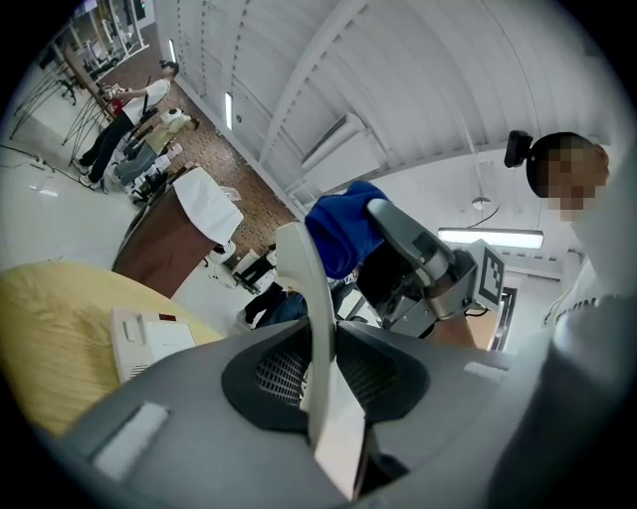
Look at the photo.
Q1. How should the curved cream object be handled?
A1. Keep a firm but gentle grip on its narrow middle so it doesn't slip or crack.

Q2. The cream handset near <305, 289> or the spot at <367, 129>: which one is nearer the camera?
A2. The cream handset near <305, 289>.

Q3. Determine the additional camera distance of the spot at <219, 319> over the spot at <408, 355>. A rough figure will do.
A3. 1.5 m.

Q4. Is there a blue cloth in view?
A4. Yes, a blue cloth is in view.

Q5. Please compute the straight-line distance between the spot at <390, 215> and the cream handset near <305, 289>. A rough figure will do.
A5. 0.1 m.

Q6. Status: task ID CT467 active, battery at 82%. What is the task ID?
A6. The task ID is CT467.

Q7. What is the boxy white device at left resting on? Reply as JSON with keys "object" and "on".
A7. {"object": "boxy white device", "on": "yellow surface"}

